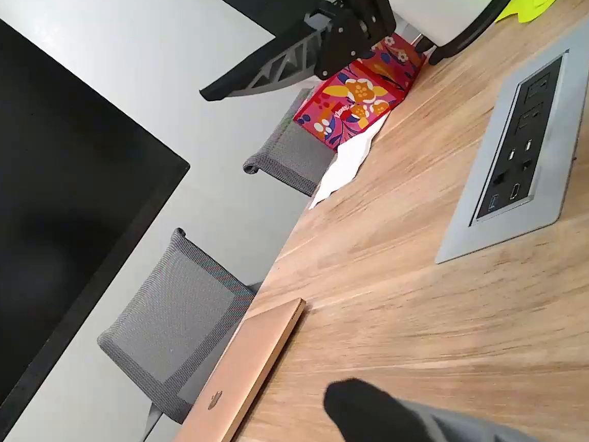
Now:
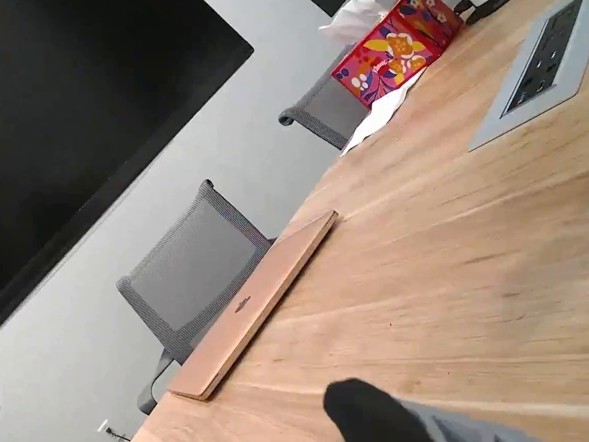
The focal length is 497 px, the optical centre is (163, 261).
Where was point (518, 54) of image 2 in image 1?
[489, 127]
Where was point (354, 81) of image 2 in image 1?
[316, 125]
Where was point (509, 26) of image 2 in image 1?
[478, 78]
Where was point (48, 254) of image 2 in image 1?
out of view
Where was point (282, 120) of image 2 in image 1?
[247, 168]
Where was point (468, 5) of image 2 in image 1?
[430, 45]
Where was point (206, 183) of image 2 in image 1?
[178, 232]
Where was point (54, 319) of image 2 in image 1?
hidden
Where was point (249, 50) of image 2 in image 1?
[184, 167]
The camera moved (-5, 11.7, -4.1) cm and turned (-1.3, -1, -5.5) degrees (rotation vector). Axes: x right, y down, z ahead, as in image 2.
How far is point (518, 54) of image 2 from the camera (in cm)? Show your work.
In image 1: (489, 127)
Lens distortion: too large to triangulate
Estimated depth: about 48.9 cm
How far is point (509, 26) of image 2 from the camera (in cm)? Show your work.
In image 1: (478, 78)
Lens distortion: too large to triangulate
Estimated depth: about 59.3 cm
